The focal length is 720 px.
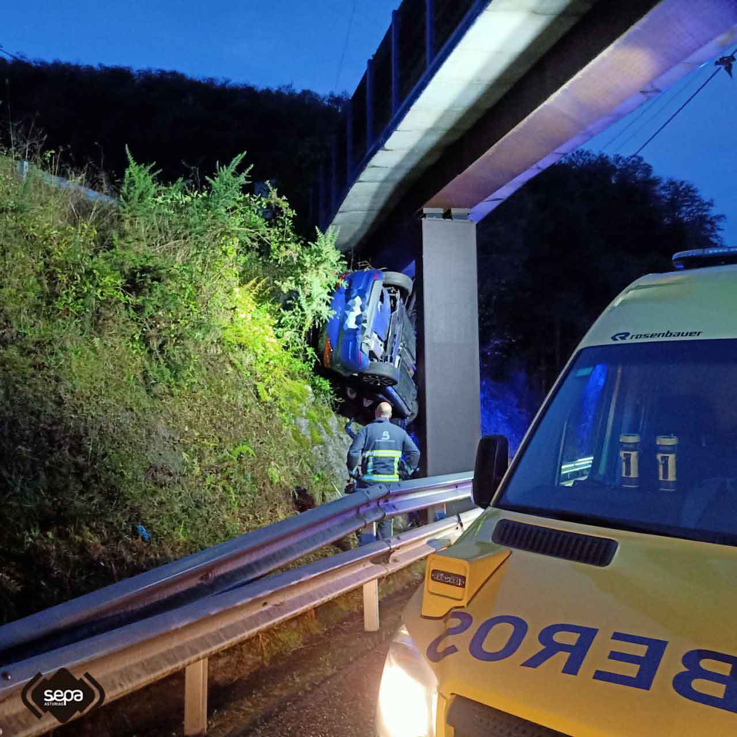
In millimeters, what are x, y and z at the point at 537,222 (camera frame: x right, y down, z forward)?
(7521, -6496, 32062)

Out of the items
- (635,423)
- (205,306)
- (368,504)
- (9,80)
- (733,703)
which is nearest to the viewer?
(733,703)

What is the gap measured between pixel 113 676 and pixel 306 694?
1699mm

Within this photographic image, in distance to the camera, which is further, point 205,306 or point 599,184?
point 599,184

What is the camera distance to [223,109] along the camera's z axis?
107 feet

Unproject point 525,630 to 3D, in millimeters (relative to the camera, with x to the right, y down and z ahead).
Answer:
(520, 869, 2387)

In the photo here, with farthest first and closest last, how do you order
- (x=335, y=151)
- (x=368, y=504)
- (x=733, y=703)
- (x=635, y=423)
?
(x=335, y=151), (x=368, y=504), (x=635, y=423), (x=733, y=703)

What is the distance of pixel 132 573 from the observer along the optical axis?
229 inches

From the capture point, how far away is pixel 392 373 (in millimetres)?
12242

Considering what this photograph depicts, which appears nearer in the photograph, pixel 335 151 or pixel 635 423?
pixel 635 423

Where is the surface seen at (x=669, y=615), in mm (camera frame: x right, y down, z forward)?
(945, 776, 2262)

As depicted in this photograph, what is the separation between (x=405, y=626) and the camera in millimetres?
2807

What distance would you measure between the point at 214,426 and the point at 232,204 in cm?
421

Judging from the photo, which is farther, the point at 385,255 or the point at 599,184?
the point at 599,184

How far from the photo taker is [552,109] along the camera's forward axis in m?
8.08

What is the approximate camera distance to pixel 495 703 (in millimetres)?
2201

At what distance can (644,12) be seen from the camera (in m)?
6.37

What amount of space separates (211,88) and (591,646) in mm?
36706

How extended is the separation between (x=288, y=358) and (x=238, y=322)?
49.9 inches

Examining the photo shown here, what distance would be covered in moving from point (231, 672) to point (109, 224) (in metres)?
6.79

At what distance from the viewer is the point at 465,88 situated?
8.53 metres

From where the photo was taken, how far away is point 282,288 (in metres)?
12.0

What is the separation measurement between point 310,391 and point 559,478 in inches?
336
